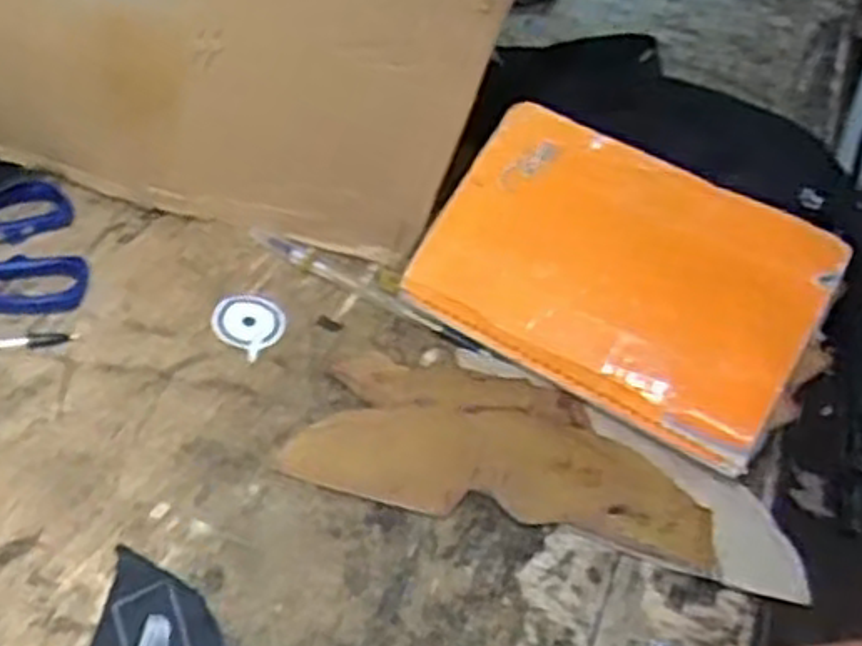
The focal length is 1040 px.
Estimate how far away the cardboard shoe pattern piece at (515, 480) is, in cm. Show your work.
Opposite edges: (289, 441), (711, 527)
Physical span ≈ 21.6 cm
Apparent span = sqrt((711 - 289)^2 + (527 - 441)^2) = 431 px
Distance = focal length * physical span / apparent span = 1040 * 21.6 / 431 = 52.1 cm
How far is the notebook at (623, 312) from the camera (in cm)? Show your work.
Opposite edges: (454, 189), (798, 364)
Physical span ≈ 21.2 cm
Apparent span = sqrt((798 - 454)^2 + (364 - 189)^2) = 386 px
Distance = focal length * physical span / apparent span = 1040 * 21.2 / 386 = 57.1 cm
